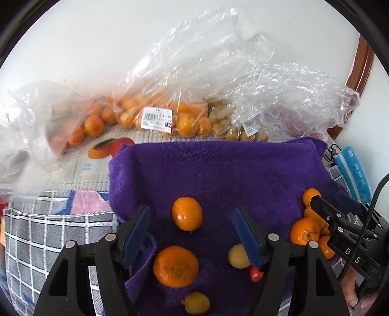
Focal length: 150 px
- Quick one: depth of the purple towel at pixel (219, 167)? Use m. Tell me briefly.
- That's 0.201 m.
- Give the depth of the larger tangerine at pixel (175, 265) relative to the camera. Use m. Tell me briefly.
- Depth: 0.105 m.
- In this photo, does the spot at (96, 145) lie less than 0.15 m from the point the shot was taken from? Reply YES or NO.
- NO
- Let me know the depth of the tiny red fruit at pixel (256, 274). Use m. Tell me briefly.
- Roughly 0.112 m.
